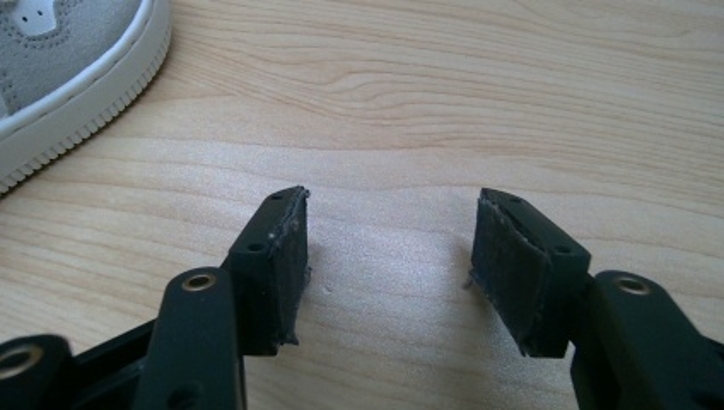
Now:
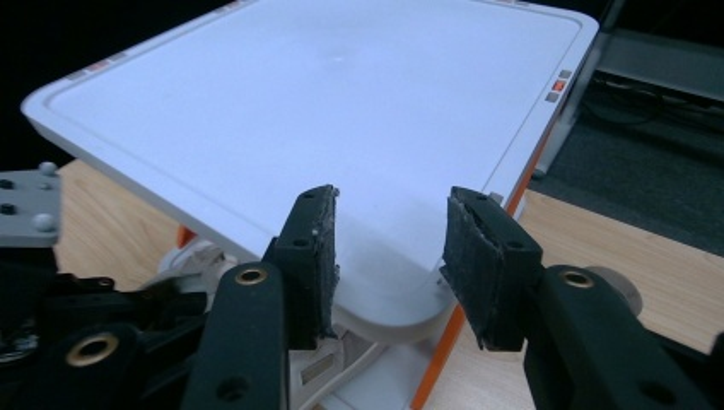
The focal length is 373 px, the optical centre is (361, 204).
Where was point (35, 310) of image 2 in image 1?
moved
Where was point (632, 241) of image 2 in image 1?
out of view
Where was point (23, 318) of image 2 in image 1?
moved
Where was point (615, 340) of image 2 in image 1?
on the gripper
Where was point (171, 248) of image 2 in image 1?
out of view
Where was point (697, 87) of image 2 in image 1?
out of view
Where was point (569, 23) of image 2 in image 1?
out of view
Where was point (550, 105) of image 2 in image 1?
out of view
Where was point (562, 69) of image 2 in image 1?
out of view
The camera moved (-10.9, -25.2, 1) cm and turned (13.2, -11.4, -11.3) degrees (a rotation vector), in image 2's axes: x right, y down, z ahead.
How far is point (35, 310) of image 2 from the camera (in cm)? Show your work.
In image 1: it moved, so can't triangulate
Depth by eye ≈ 15.9 cm
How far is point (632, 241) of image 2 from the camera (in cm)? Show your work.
In image 1: out of view, so can't triangulate
Depth by eye ≈ 32.8 cm
